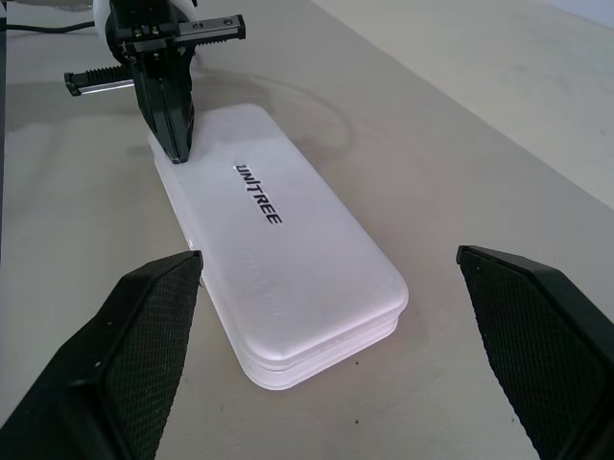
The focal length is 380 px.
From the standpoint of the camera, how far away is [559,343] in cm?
6.3

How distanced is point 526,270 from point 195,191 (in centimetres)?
18.2

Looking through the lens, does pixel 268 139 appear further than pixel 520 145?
No

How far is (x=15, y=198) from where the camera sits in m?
0.248

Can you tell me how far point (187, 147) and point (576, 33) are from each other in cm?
60.4

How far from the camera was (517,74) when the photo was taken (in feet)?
1.432

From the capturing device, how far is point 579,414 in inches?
2.33

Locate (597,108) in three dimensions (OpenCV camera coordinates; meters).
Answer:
(0.306, -0.124, 0.389)

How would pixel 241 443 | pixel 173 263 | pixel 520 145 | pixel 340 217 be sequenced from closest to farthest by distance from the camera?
pixel 173 263
pixel 241 443
pixel 340 217
pixel 520 145

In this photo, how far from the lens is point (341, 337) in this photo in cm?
16.5

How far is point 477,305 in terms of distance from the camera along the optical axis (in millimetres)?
93

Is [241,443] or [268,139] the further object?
[268,139]

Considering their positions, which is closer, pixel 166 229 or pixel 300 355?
pixel 300 355

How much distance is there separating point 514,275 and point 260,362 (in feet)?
0.367

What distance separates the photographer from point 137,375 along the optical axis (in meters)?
0.064

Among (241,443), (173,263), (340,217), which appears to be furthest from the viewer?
(340,217)

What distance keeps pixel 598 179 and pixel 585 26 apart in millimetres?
411

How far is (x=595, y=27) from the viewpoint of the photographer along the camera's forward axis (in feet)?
1.832

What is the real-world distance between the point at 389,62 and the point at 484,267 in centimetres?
40.0

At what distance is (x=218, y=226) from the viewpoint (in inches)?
7.93

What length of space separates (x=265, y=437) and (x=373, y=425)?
1.83 inches

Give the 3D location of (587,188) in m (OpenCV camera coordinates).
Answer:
(0.223, -0.032, 0.293)

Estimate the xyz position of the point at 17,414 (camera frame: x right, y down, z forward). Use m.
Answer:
(-0.041, 0.027, 0.054)
